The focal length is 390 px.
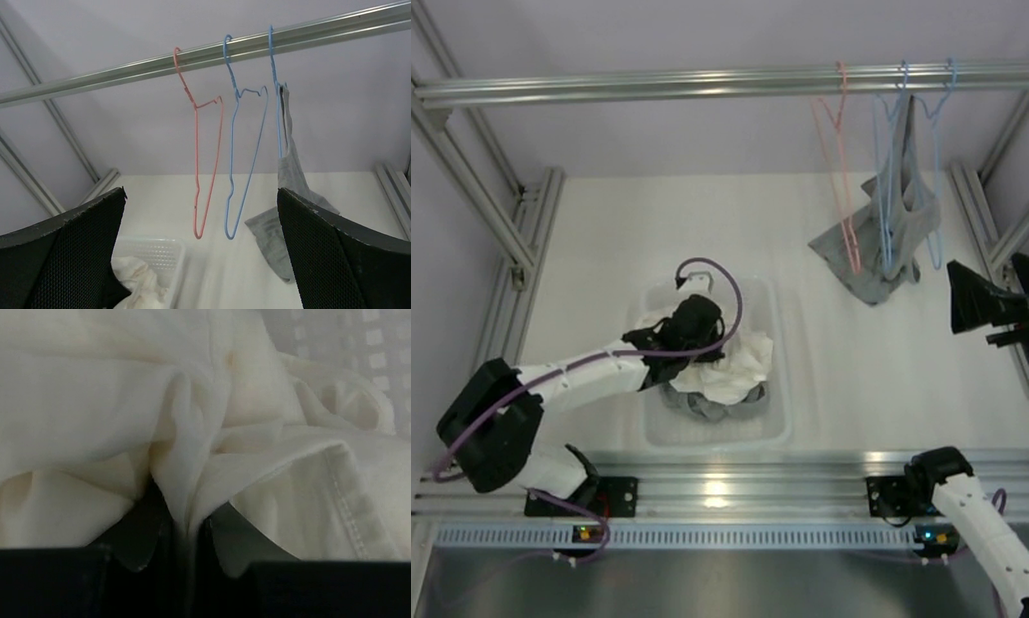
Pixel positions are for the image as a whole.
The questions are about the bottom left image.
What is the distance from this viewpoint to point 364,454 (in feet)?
0.439

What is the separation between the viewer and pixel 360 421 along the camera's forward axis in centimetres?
17.6

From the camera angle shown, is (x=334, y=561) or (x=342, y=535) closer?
(x=334, y=561)

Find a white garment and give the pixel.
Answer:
(183,479)

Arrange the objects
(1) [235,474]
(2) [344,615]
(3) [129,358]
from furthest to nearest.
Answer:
(3) [129,358] > (1) [235,474] > (2) [344,615]

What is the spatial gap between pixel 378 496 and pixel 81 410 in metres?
0.101

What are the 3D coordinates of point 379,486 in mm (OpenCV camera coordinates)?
(58, 8, 134)

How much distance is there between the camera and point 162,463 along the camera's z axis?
0.377 feet

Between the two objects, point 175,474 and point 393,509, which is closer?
point 175,474

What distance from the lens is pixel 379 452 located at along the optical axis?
0.138 metres

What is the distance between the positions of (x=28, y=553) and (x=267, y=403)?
12.1 centimetres

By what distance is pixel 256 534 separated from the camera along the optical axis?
87mm

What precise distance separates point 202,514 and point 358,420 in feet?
0.357

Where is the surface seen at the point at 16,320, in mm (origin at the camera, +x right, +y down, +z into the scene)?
(-63, -48, 122)

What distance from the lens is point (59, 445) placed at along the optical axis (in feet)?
0.376

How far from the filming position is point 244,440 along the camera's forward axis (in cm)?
13.1

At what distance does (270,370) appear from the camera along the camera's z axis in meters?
0.149
